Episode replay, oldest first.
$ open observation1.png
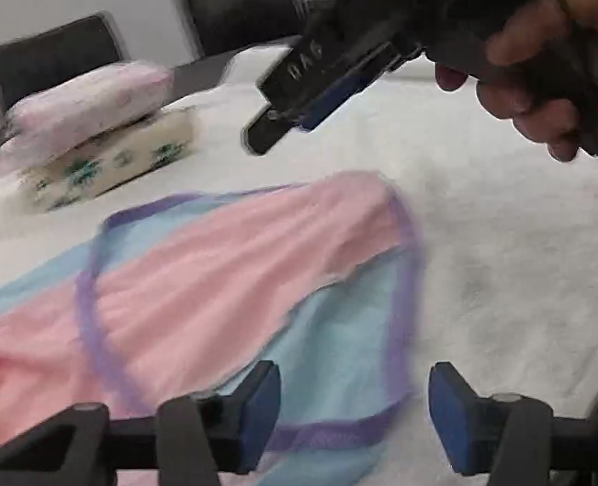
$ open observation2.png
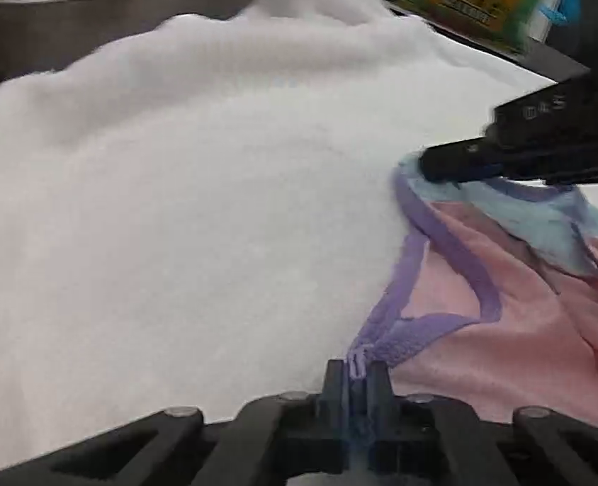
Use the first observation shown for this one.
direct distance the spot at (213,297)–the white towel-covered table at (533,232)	18.8 centimetres
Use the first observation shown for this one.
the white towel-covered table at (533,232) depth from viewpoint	29.0 centimetres
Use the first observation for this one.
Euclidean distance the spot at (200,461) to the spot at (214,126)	49.0 centimetres
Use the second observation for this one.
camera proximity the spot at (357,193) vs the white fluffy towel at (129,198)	the white fluffy towel at (129,198)
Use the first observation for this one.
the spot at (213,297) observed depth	28.2 centimetres
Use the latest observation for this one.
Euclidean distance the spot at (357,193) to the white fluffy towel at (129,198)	11.8 centimetres
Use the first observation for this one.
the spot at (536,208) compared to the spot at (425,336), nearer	the spot at (425,336)
